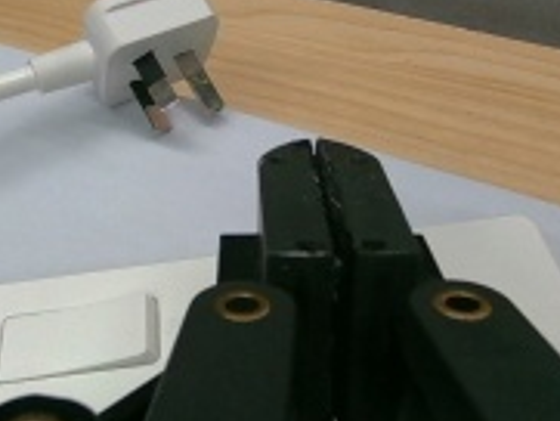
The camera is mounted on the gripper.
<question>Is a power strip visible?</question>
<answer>yes</answer>
